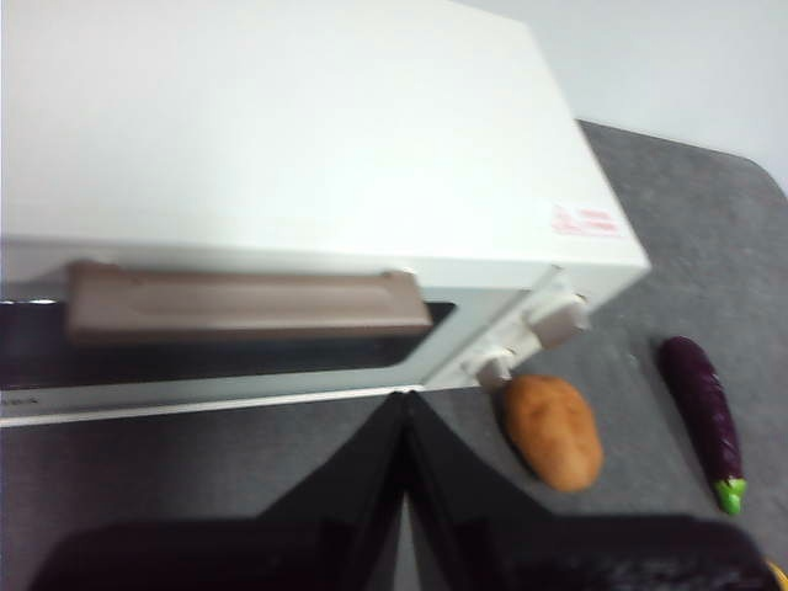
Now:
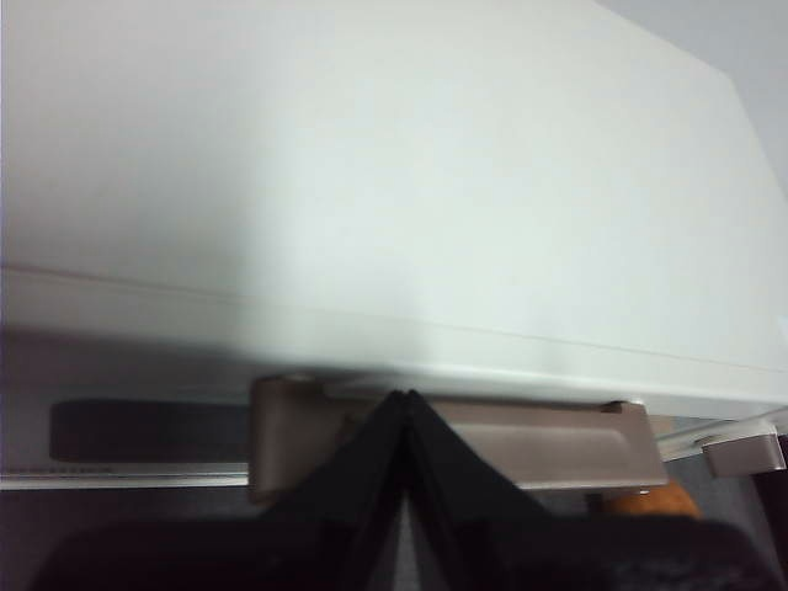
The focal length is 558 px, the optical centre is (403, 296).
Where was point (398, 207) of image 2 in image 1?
[187, 147]
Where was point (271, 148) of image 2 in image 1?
[79, 116]
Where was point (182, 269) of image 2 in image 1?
[8, 196]
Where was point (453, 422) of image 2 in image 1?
[235, 288]
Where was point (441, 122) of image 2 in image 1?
[231, 86]
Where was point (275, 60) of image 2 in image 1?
[84, 58]
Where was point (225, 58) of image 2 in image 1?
[43, 61]
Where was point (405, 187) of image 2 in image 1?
[194, 134]
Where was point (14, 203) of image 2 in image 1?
out of view
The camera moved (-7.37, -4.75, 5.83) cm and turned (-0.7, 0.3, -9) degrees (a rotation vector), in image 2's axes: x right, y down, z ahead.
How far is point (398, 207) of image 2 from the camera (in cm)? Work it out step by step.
In image 1: (187, 147)
Lens distortion: small
Corrected for the turn = (187, 147) rotated by (0.7, -0.3, 9) degrees = (210, 107)
Shift in x = 210 - 398 = -188 px
Pixels from centre = 210 - 403 = -193 px
Depth = (focal length * move right - pixels from centre * move ahead) / shift = (558 * (-7.37) - (-193) * 5.83) / (-188) = (-4112.46 - (-1125.19)) / (-188) = -2987.27 / (-188) = 15.9 cm
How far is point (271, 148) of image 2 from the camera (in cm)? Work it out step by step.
In image 1: (79, 116)
Lens distortion: small
Corrected for the turn = (79, 116) rotated by (0.7, -0.3, 9) degrees = (107, 59)
Shift in x = 107 - 271 = -164 px
Pixels from centre = 107 - 403 = -296 px
Depth = (focal length * move right - pixels from centre * move ahead) / shift = (558 * (-7.37) - (-296) * 5.83) / (-164) = (-4112.46 - (-1725.68)) / (-164) = -2386.78 / (-164) = 14.6 cm
